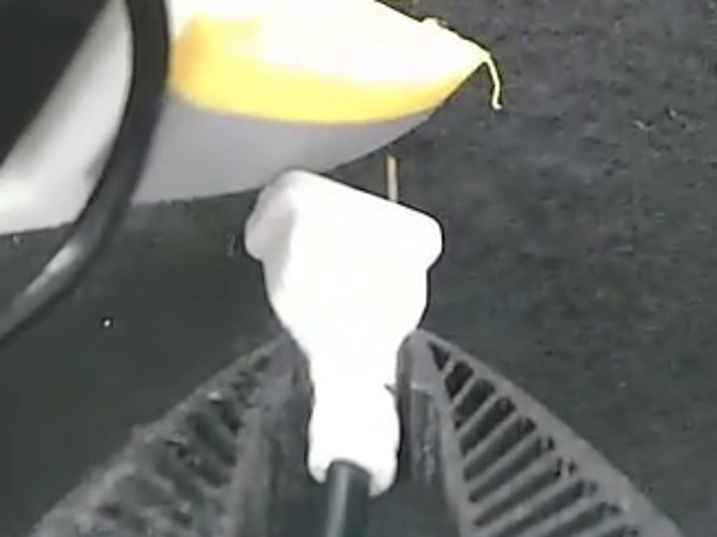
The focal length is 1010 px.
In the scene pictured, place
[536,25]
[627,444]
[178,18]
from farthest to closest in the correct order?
[536,25] → [627,444] → [178,18]

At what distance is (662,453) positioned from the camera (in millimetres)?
193

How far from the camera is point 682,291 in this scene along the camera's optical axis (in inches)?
8.01

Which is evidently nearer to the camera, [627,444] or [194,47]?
[194,47]

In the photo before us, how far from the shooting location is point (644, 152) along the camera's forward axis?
0.213 m

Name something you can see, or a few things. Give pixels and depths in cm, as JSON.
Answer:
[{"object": "white two-prong plug", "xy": [347, 269], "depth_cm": 13.2}]

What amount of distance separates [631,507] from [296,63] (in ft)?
0.194

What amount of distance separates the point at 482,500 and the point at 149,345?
109 millimetres

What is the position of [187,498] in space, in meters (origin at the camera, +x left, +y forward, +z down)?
(0.017, 0.101, 0.022)

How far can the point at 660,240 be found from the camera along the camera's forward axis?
0.207 meters

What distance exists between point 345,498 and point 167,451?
0.074 ft

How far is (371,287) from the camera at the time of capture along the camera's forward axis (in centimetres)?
13.1

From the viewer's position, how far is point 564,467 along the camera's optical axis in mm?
104

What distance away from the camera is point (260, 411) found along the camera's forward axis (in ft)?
0.371

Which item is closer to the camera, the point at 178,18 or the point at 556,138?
the point at 178,18

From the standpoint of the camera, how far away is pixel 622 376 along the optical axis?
19.8 centimetres

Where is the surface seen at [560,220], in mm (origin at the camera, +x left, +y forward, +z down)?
(-42, 207, -10)

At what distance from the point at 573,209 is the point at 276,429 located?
11.5 cm
